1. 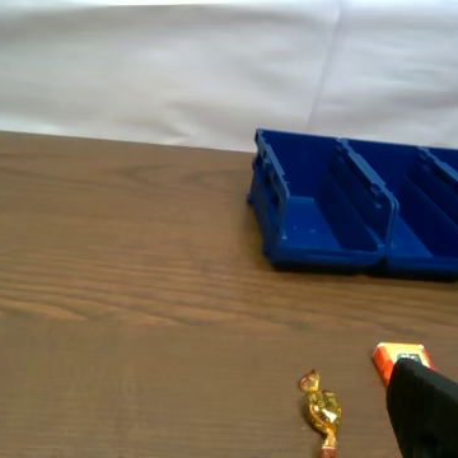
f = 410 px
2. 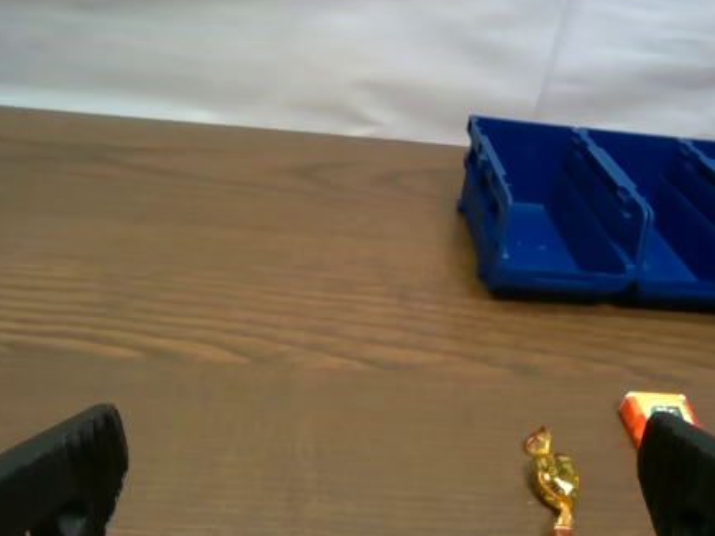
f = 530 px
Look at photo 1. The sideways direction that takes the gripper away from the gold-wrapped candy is left.
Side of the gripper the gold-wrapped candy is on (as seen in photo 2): right
